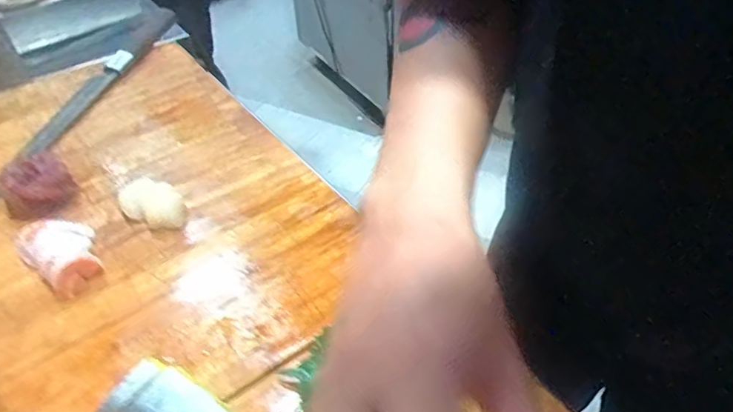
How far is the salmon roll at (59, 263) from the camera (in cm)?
40.5
